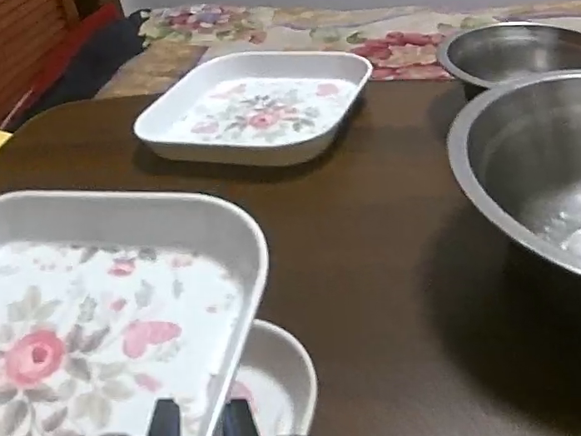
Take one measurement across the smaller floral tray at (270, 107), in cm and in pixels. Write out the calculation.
True size ≈ 14.9 cm
Opposite edges: (146, 109), (349, 109)
Size in pixels = 349 - 146 = 203 px
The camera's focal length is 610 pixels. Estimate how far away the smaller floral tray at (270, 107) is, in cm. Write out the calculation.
Depth = focal length * true size / size in pixels = 610 * 14.9 / 203 = 44.8 cm
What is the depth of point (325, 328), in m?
0.267
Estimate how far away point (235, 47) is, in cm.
127.2
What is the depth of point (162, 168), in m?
0.412
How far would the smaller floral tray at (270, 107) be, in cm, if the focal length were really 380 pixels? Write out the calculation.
Depth = focal length * true size / size in pixels = 380 * 14.9 / 203 = 27.9 cm
